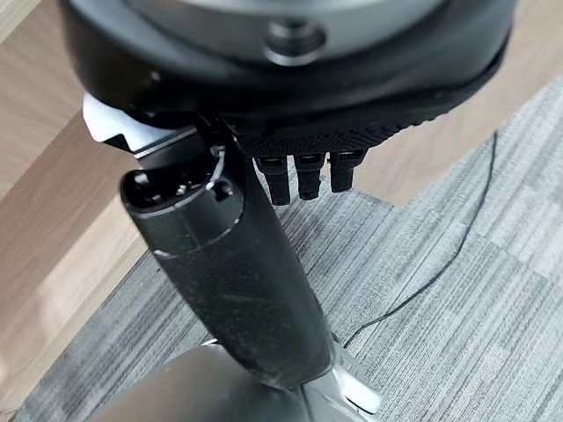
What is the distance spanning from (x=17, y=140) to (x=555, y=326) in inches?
45.31

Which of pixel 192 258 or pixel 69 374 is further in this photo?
pixel 69 374

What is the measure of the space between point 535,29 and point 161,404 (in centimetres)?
28.1

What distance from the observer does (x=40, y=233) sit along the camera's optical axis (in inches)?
23.16

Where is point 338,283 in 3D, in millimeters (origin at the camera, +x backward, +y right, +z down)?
(-559, 123, 134)

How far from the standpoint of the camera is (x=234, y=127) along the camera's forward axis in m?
0.06

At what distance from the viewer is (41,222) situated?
0.59 metres

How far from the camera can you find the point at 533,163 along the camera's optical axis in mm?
557

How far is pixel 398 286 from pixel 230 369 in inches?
19.22

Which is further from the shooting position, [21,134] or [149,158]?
[21,134]

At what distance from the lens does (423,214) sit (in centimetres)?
56.4

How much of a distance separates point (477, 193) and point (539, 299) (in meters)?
0.23

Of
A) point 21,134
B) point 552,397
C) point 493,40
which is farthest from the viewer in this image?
point 21,134

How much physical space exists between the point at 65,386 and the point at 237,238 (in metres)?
0.79

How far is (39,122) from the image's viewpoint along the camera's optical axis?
0.59 metres

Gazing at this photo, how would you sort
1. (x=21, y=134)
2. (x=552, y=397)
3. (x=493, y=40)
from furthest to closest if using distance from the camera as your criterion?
(x=21, y=134) → (x=552, y=397) → (x=493, y=40)

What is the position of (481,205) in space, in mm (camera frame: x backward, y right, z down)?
(-554, 419, -29)

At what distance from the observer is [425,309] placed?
0.53 metres

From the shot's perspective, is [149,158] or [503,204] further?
[503,204]

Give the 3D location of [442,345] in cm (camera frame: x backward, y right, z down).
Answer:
(-51.6, 31.3, 24.4)

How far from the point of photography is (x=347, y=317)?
545mm

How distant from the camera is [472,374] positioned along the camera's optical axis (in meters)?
0.50

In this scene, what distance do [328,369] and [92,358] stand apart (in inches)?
26.50
